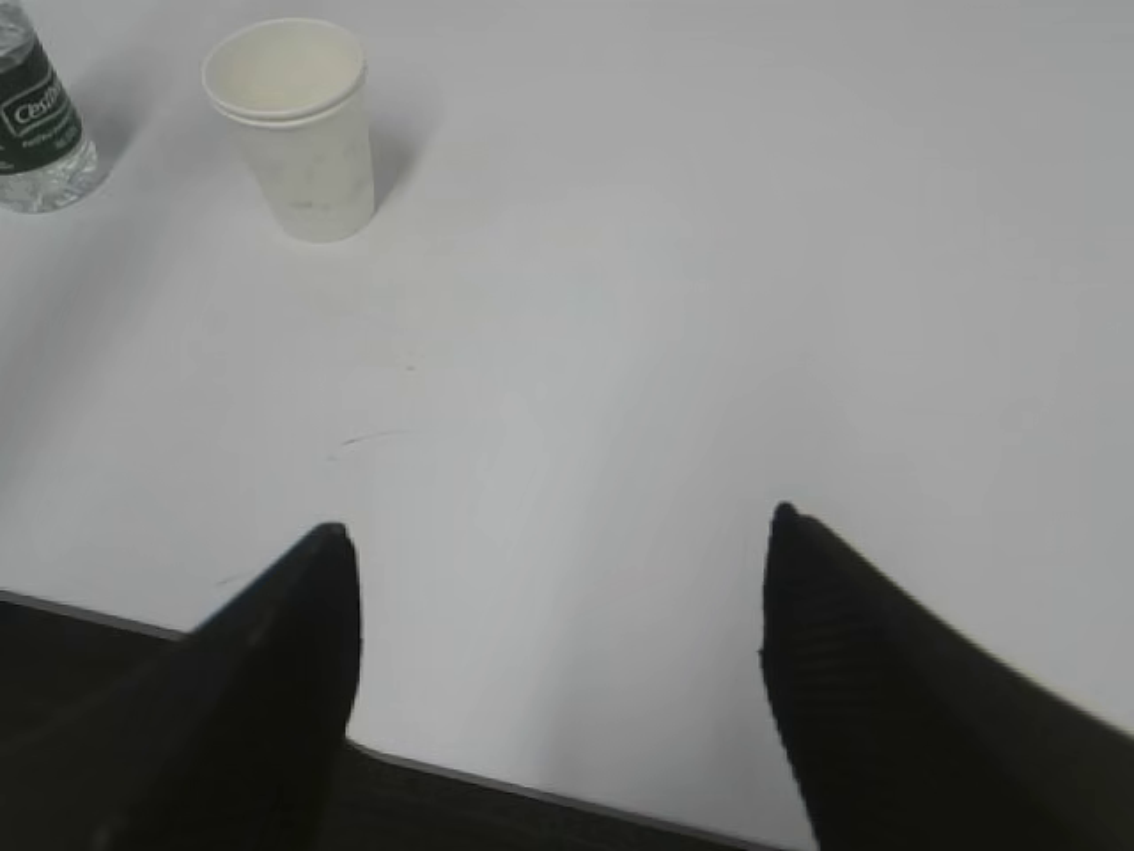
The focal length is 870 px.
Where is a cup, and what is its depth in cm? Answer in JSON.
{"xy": [298, 130], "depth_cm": 39.0}
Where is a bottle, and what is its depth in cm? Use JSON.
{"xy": [36, 133], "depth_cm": 44.5}
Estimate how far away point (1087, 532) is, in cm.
37.2
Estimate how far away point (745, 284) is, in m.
0.453
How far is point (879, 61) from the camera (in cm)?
56.9
